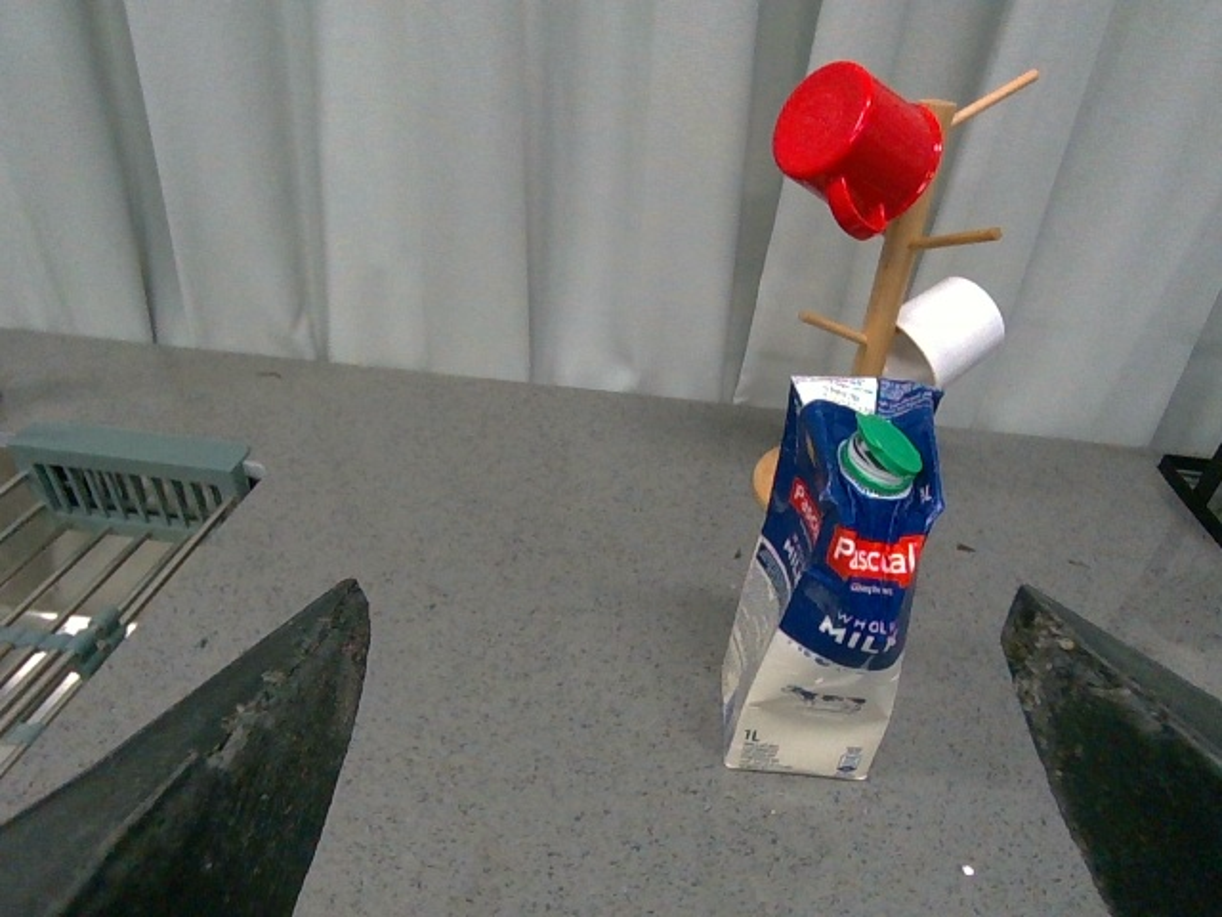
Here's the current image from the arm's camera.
**If the robot turns its camera a little to the right, does the cup move toward the middle of the view?**
Yes.

**Taking the top-left corner as the origin, which would have the maximum y pixel coordinate, the cup or the red mug?**
The cup.

**If pixel rows were numbered from the bottom of the photo upward, which of the cup or the red mug would sit on a lower-numbered row?**
The cup.

